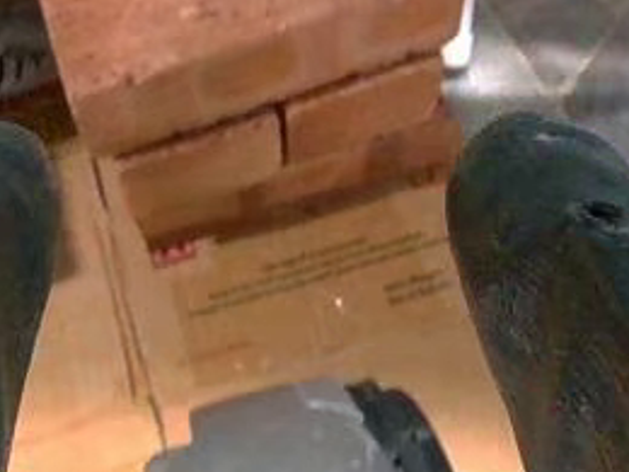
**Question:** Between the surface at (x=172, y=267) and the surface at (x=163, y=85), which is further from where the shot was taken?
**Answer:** The surface at (x=172, y=267) lies farther out.

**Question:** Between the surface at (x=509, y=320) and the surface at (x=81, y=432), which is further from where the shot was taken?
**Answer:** The surface at (x=81, y=432) lies farther out.

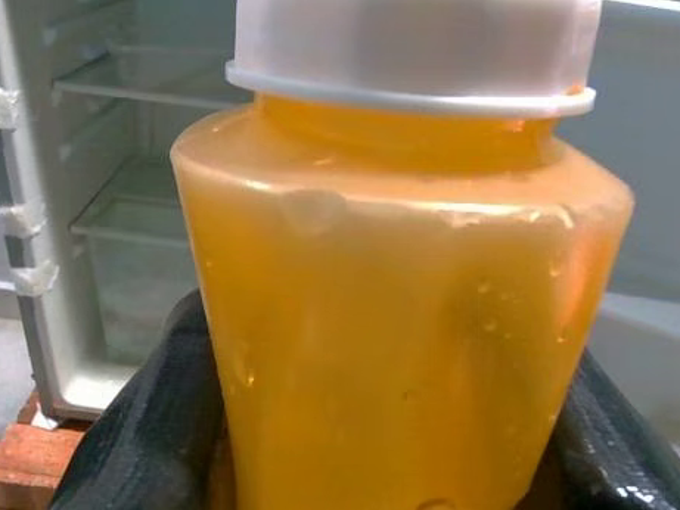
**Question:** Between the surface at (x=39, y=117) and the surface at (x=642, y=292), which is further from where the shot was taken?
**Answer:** The surface at (x=39, y=117) lies farther out.

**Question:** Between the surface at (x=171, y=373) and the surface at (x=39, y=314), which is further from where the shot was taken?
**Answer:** The surface at (x=39, y=314) lies farther out.

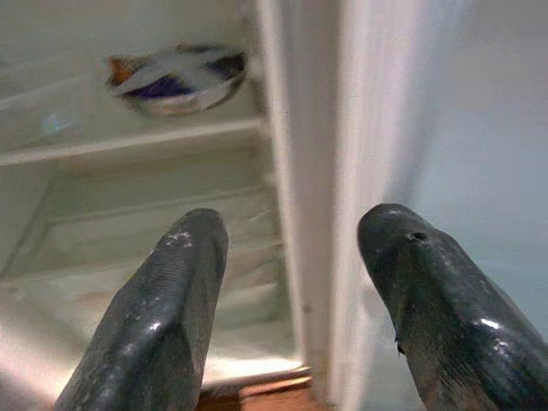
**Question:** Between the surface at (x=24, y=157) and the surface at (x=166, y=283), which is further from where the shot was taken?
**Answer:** The surface at (x=24, y=157) lies farther out.

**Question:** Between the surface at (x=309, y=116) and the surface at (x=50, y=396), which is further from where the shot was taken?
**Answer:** The surface at (x=50, y=396) lies farther out.

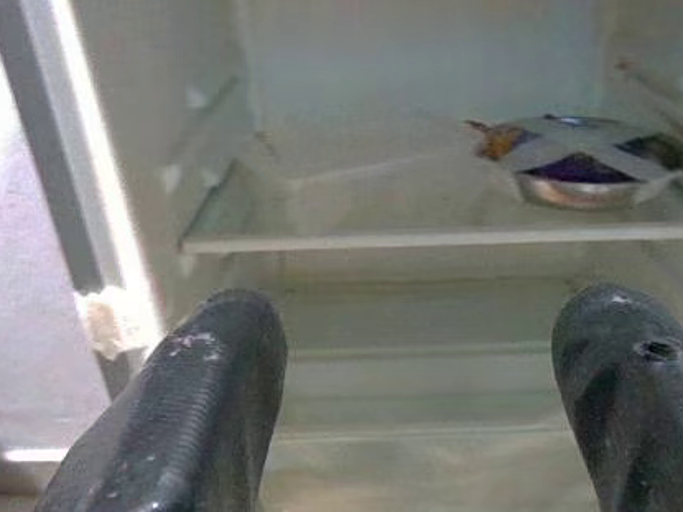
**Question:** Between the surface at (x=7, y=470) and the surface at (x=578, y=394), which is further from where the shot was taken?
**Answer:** The surface at (x=7, y=470) lies farther out.

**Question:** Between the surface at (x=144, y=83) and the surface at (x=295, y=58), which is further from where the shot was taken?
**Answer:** The surface at (x=295, y=58) lies farther out.

